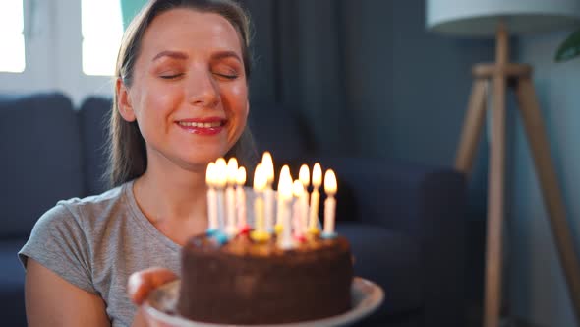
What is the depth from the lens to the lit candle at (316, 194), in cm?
82.7
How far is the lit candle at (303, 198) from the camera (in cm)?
79.6
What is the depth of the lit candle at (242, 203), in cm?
79.4
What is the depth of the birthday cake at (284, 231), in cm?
74.3
